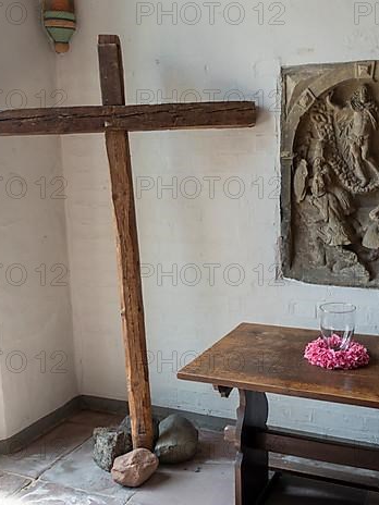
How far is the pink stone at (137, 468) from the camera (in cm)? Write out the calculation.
Edges: (111, 468), (157, 468)
True span ≈ 21.5 cm
Span in pixels = 157 - 111 = 46 px
Focal length ≈ 560 px
Depth = focal length × true span / span in pixels = 560 × 21.5 / 46 = 261.7 cm
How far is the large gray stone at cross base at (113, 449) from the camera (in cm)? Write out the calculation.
Edges: (109, 426), (109, 472)
True span ≈ 22.6 cm
Span in pixels = 472 - 426 = 46 px
Depth = focal length × true span / span in pixels = 560 × 22.6 / 46 = 275.1 cm
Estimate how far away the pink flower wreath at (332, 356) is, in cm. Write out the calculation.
Edges: (303, 351), (369, 358)
True span ≈ 25.0 cm
Span in pixels = √((369 - 303)² + (358 - 351)²) = 66 px
Depth = focal length × true span / span in pixels = 560 × 25.0 / 66 = 212.1 cm
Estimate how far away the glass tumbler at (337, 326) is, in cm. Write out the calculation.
Edges: (336, 302), (336, 350)
True span ≈ 19.0 cm
Span in pixels = 350 - 302 = 48 px
Depth = focal length × true span / span in pixels = 560 × 19.0 / 48 = 221.7 cm
